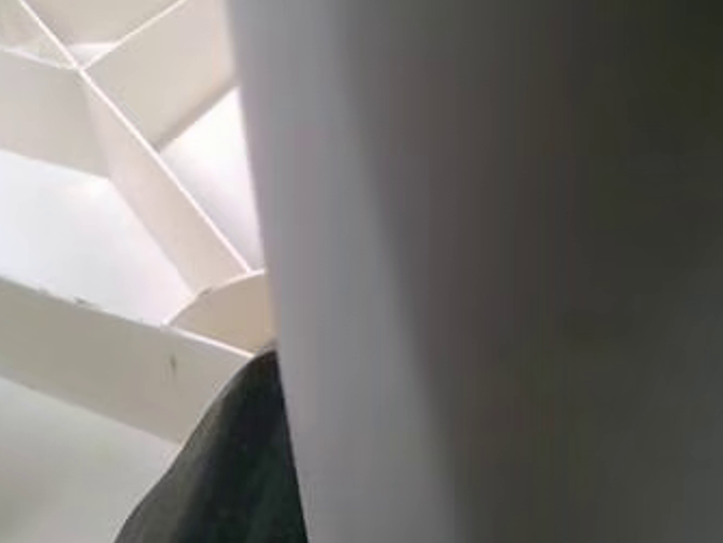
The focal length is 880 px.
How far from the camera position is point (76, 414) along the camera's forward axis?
16.2 centimetres

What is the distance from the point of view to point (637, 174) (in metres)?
0.047

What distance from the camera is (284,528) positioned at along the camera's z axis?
0.062 metres

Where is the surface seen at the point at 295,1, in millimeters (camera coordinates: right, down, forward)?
(-4, -16, 52)

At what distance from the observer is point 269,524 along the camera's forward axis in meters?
0.062

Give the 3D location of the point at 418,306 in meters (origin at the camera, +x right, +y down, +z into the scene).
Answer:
(0.004, 0.002, 0.056)

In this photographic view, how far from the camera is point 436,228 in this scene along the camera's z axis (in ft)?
0.173

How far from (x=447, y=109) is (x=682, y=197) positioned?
0.014 meters

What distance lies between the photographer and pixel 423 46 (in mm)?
48

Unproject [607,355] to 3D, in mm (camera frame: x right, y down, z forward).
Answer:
(15, 5, 53)

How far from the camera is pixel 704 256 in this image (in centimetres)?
4.8

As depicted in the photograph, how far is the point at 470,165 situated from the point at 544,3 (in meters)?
0.010

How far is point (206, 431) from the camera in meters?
0.070

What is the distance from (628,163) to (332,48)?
0.018 m

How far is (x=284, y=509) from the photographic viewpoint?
0.207ft
